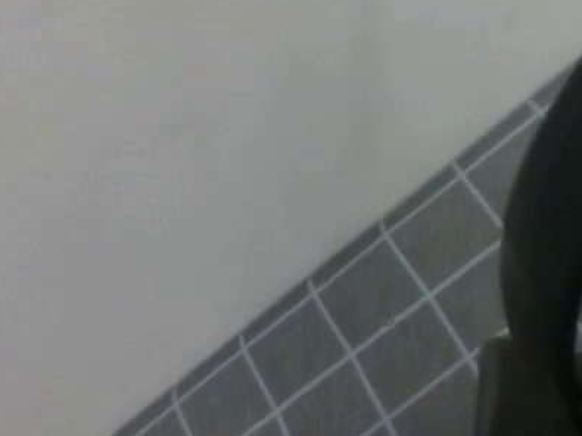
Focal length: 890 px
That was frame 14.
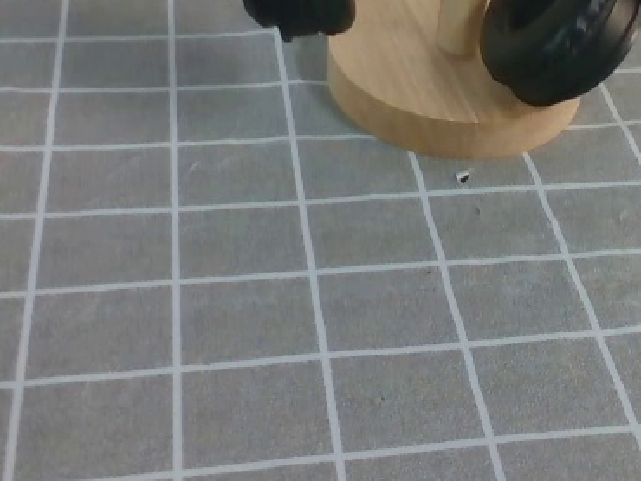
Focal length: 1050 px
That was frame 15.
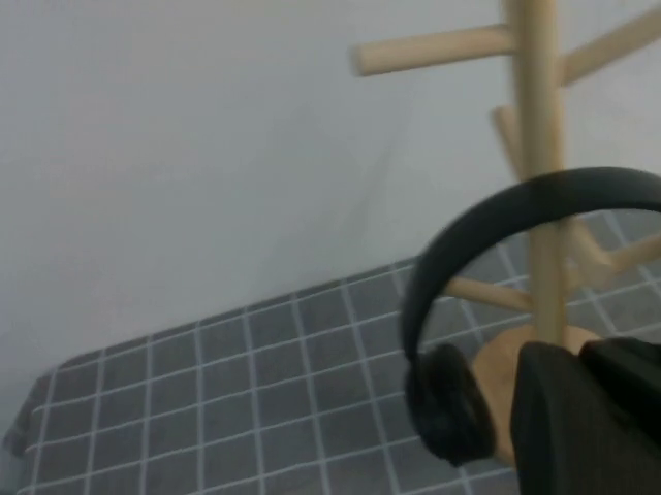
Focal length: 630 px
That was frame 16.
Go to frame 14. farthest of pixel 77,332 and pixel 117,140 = Pixel 77,332.
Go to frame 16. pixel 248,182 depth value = 0.519 metres.
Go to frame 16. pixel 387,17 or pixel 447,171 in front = Pixel 387,17.
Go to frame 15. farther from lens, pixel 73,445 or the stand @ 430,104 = The stand @ 430,104.
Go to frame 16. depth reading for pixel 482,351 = 0.500 metres.
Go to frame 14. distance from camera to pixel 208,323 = 0.504 metres.
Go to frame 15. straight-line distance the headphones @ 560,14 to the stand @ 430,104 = 0.073 metres.
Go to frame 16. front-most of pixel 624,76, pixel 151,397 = Pixel 624,76.
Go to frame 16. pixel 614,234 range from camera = 0.575 metres.
